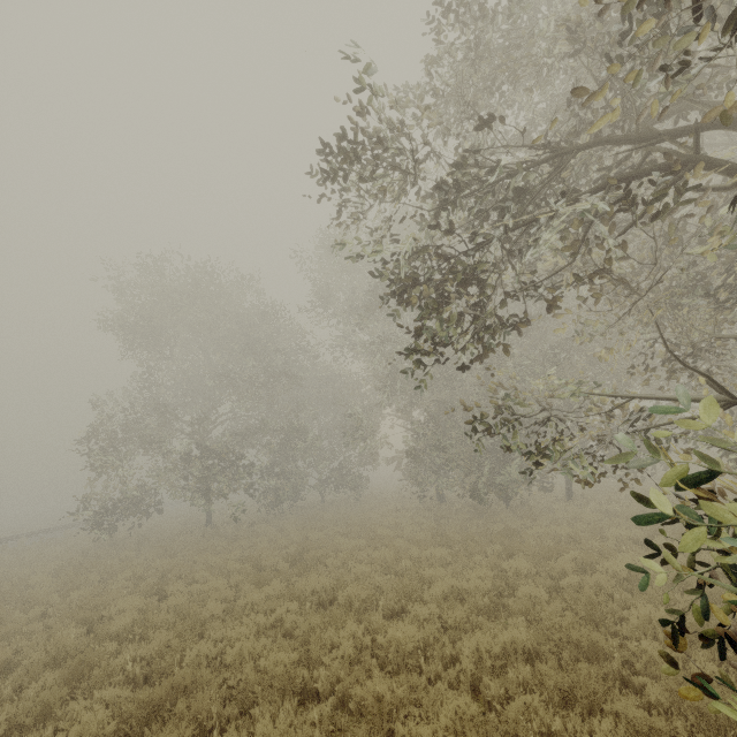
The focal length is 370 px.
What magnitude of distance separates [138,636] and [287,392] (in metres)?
14.0

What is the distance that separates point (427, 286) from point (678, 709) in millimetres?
5878

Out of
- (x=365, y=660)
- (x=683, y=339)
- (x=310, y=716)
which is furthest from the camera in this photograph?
(x=683, y=339)

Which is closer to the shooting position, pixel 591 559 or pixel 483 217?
pixel 483 217

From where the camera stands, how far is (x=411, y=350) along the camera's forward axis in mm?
5273

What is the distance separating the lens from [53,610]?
1020 cm

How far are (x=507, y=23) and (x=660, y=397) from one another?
330 inches

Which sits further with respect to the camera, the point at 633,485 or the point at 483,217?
the point at 633,485

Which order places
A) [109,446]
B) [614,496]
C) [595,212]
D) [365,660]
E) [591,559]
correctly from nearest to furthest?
[595,212] < [365,660] < [591,559] < [614,496] < [109,446]

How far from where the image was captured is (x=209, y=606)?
28.9ft

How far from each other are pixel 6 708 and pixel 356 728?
16.7 ft

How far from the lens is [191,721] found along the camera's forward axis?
4762 millimetres

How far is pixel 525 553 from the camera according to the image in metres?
11.0

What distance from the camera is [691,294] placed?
22.2 ft

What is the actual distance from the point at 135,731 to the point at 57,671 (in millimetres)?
2938

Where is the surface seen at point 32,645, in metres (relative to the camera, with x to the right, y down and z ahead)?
(-6.94, 5.72, 7.62)

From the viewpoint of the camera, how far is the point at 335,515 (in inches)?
883

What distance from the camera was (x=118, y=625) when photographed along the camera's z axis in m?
8.19

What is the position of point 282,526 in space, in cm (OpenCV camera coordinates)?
(-467, 863, 2008)

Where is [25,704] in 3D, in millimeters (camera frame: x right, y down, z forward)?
(-5131, 5028, 5520)

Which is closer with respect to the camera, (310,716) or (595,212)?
(595,212)

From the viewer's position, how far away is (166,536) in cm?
2141

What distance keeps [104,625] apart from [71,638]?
2.22 ft
